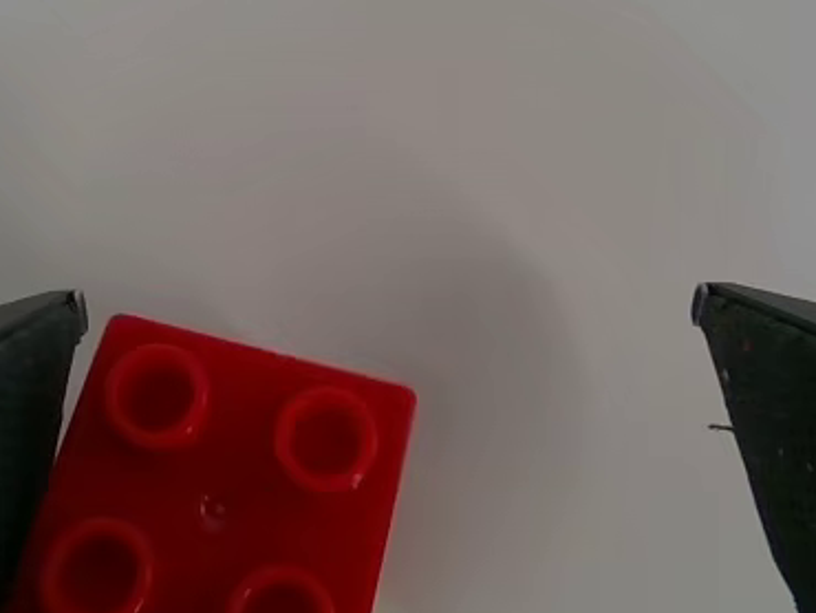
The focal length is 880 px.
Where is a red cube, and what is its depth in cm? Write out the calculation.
Pixel: (206, 547)
Edge pixels: (52, 480), (380, 565)
Apparent size = sqrt((380 - 52)^2 + (565 - 480)^2) = 339 px
Physical size: about 3.3 cm
Distance from the camera = focal length * physical size / apparent size = 880 * 3.3 / 339 = 8.6 cm
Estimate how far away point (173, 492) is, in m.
0.084
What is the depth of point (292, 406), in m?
0.086
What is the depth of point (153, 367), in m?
0.088
